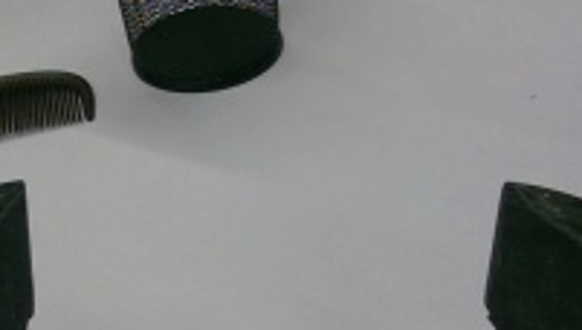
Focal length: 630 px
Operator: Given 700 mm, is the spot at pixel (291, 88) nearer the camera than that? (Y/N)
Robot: Y.
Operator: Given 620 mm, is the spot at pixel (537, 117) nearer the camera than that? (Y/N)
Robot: Y.
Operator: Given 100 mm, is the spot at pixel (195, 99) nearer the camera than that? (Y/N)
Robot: N.
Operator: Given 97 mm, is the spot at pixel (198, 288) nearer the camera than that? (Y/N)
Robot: N.
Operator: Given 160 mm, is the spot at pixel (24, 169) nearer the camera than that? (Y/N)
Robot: N.
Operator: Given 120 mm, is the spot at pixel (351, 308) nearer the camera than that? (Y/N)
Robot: N.
